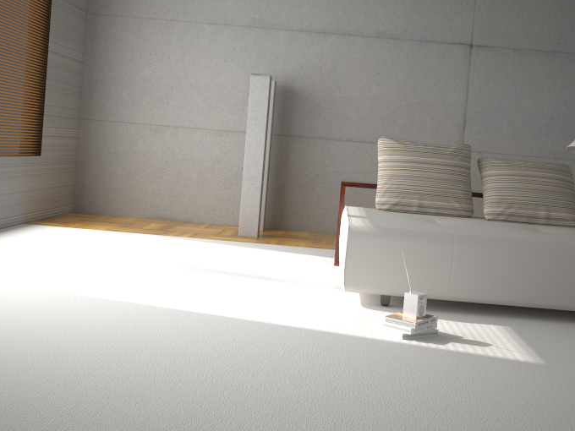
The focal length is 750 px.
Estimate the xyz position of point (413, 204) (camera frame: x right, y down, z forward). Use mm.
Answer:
(998, -84, 5895)

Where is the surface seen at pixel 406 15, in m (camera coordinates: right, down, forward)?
(1.37, -2.30, 8.43)

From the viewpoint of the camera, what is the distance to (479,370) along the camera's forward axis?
3498 mm

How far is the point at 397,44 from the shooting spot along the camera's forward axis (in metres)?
8.47

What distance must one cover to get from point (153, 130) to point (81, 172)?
3.20ft

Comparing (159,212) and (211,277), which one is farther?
(159,212)

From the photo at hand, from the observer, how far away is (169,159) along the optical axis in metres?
8.75

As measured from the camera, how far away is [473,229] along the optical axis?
16.3 feet

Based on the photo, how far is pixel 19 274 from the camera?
4990 millimetres

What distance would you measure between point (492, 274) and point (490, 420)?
1931 millimetres

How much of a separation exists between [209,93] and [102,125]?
1295mm

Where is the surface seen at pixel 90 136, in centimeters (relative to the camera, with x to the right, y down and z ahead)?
(-228, -92, 880)

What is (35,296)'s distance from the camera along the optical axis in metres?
4.39

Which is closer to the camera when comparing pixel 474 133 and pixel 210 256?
pixel 210 256

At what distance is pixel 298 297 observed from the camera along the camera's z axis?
488cm

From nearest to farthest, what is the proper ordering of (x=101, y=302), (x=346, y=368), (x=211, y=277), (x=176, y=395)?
(x=176, y=395) < (x=346, y=368) < (x=101, y=302) < (x=211, y=277)

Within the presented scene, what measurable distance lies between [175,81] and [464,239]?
498cm

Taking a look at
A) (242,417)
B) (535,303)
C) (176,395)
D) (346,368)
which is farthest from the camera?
(535,303)

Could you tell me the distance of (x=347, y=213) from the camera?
215 inches

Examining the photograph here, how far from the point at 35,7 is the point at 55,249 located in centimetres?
304

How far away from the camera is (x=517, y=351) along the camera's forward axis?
3.90m

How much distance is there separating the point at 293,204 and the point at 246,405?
594 cm

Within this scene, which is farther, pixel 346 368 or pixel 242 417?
pixel 346 368
